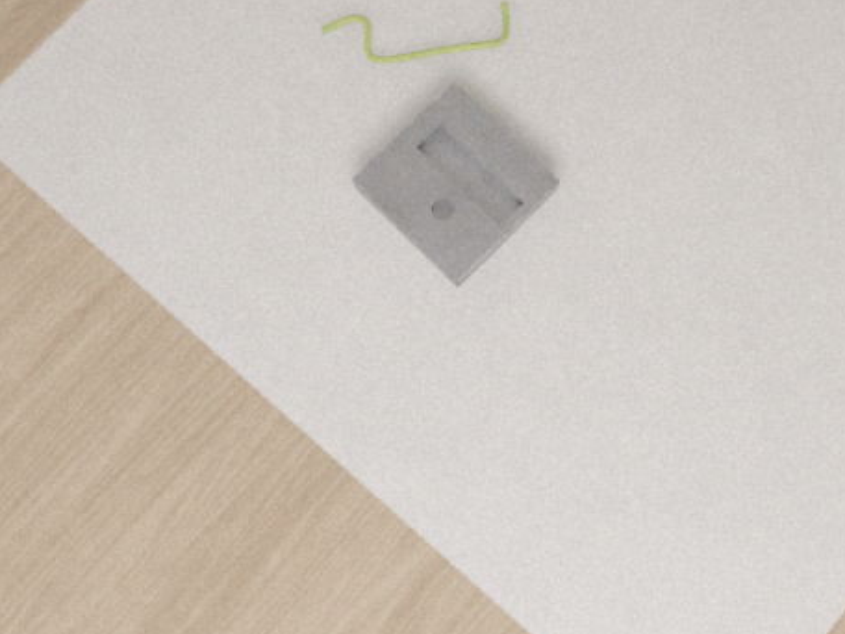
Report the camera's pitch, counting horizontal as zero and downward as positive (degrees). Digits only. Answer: 80
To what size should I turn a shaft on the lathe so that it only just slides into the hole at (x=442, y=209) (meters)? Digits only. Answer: 0.02
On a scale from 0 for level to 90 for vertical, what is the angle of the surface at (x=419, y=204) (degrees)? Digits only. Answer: 0
